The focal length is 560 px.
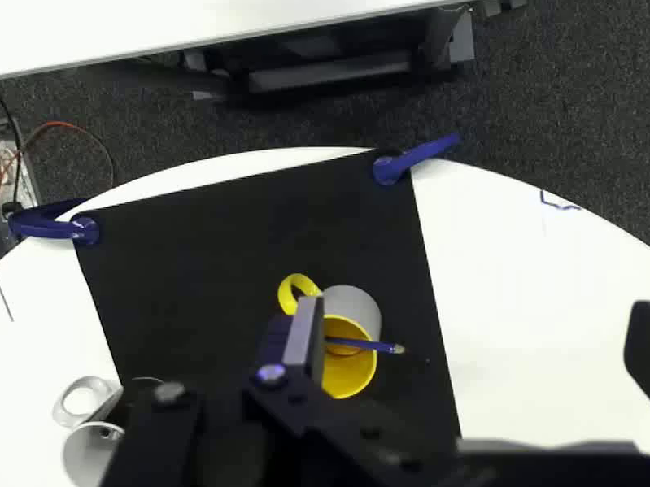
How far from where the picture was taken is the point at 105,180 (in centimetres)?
143.9

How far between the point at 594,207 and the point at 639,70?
31.1 centimetres

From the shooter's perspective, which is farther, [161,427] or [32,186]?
[32,186]

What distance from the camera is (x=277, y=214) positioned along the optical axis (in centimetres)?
58.2

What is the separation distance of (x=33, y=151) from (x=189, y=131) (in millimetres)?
404

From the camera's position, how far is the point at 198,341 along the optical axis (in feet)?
2.06

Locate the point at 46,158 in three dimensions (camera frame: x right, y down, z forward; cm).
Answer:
(-69.0, -21.1, 144.6)

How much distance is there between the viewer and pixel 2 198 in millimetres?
1487

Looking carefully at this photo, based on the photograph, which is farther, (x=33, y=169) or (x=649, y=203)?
(x=33, y=169)

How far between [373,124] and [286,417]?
1.24 m

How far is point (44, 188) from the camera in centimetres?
146.6

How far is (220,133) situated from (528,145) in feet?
2.38

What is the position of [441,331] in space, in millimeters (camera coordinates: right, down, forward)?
(123, 93, 580)

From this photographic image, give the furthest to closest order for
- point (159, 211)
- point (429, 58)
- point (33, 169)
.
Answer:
point (33, 169) → point (429, 58) → point (159, 211)

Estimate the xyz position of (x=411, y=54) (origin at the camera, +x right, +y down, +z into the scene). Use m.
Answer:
(0.182, -0.397, 1.161)

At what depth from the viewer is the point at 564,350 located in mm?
561

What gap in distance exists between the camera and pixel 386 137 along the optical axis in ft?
4.26

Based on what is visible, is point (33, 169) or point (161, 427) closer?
point (161, 427)

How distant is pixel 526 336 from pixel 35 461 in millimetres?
600

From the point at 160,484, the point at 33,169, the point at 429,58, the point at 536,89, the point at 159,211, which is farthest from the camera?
the point at 33,169

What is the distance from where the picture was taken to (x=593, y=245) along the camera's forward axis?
53.3 centimetres

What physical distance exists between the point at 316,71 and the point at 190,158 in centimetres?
39.6

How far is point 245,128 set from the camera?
135.4 cm
